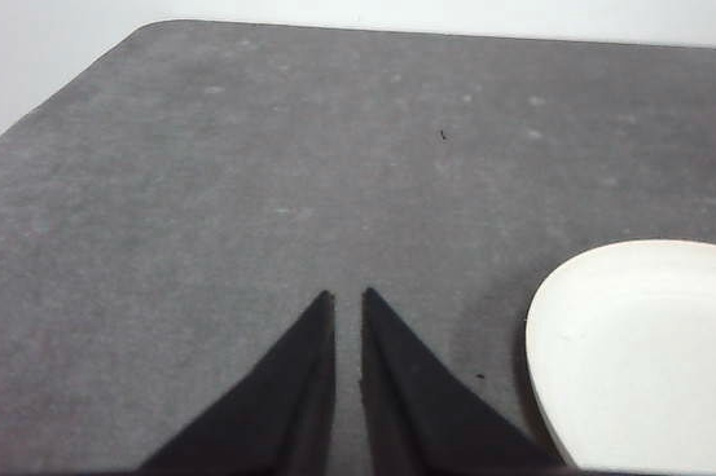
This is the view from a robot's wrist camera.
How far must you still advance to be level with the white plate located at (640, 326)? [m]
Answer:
0.153
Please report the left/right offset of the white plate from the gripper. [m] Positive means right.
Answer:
0.150
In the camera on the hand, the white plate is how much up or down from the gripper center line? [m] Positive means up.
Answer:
-0.115
